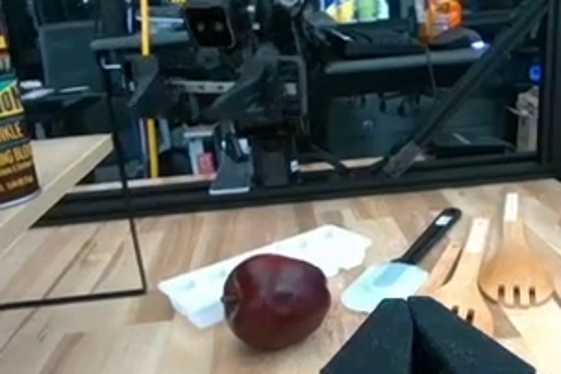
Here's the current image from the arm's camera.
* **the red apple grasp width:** 7.7 centimetres
